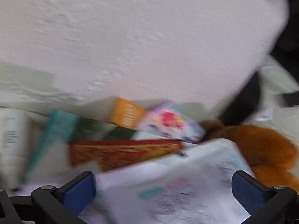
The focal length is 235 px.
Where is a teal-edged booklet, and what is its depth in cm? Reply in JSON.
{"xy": [55, 135], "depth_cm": 21.1}
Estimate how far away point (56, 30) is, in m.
0.198
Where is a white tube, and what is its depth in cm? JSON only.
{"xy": [12, 141], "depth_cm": 21.6}
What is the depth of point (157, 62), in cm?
25.4
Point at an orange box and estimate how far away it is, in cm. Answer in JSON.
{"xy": [126, 113], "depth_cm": 25.5}
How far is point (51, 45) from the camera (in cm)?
20.5
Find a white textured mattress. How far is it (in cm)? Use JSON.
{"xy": [109, 0], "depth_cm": 19.8}
